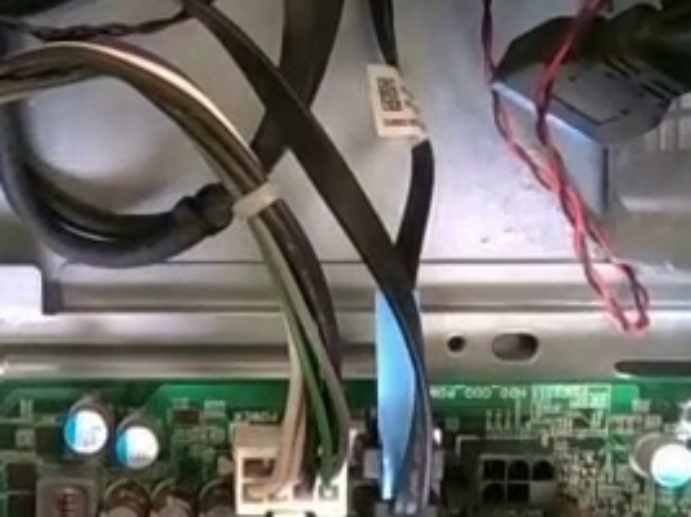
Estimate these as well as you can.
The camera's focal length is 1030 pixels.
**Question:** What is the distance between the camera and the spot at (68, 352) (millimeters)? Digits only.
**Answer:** 193

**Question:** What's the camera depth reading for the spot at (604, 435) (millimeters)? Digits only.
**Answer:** 201

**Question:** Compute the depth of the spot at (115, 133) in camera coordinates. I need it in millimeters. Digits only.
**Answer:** 198

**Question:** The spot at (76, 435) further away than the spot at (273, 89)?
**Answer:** Yes

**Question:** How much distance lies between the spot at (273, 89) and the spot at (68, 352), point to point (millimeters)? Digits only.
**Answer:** 73

